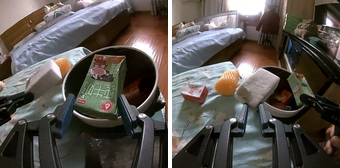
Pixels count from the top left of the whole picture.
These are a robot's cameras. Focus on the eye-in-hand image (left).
Prompt: The green milk carton at (101, 86): how wide? (Unit: cm)
Response: 5.0 cm

Prompt: Depth to the green milk carton at (101, 86), please. (Unit: cm)
Response: 12.1 cm

